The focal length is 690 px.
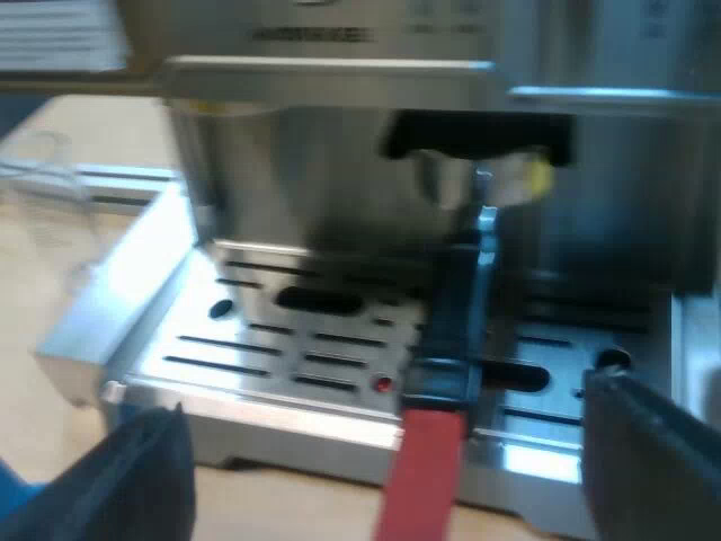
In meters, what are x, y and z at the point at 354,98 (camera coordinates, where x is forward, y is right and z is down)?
(0.247, -0.006, -0.066)

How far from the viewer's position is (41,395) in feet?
1.497

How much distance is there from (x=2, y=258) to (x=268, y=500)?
343 mm

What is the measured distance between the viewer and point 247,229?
1.453ft

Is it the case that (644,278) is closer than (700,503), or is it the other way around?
(700,503)

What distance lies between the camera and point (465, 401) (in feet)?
0.713

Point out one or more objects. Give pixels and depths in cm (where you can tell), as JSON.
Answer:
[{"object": "steel housing", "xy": [338, 147], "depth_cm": 38.0}, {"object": "measuring glass", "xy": [39, 186]}]

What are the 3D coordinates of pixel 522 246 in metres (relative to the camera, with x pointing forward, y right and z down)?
(0.389, 0.085, -0.021)

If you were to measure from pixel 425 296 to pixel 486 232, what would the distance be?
12.2 centimetres

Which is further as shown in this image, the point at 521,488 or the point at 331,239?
the point at 331,239

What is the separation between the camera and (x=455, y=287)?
25.5cm

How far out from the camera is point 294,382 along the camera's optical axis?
1.190 feet

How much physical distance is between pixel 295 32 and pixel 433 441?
0.483ft

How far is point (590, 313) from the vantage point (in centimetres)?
37.2

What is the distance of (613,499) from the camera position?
95mm

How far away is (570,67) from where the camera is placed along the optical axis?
23.1 centimetres

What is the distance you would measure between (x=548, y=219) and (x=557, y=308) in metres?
0.049

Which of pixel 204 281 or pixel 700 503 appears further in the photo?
pixel 204 281
